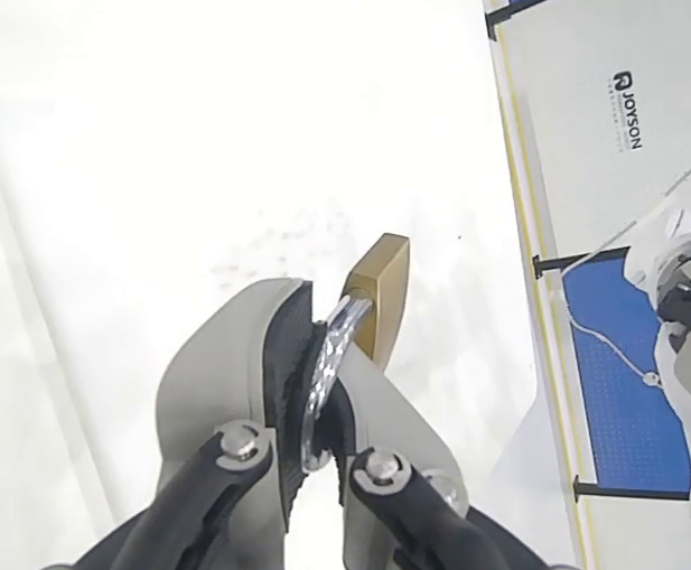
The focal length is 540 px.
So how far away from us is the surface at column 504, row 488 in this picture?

It's 260.4 cm away.

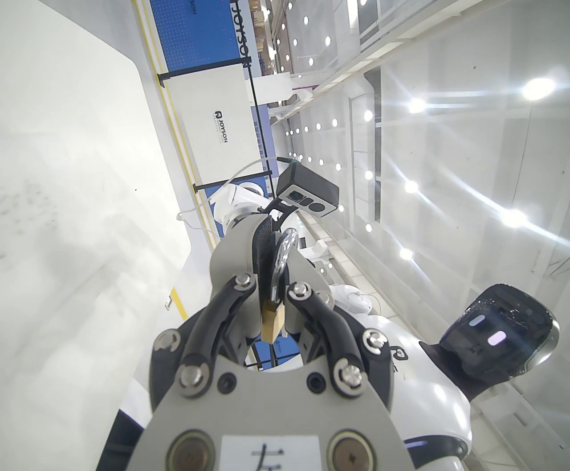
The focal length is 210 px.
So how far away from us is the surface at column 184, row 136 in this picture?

It's 284.9 cm away.

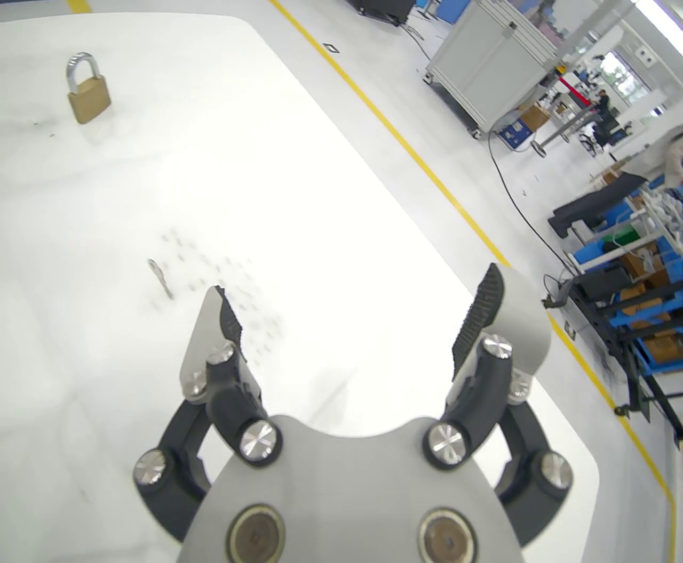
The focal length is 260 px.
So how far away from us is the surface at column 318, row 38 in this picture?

It's 213.9 cm away.

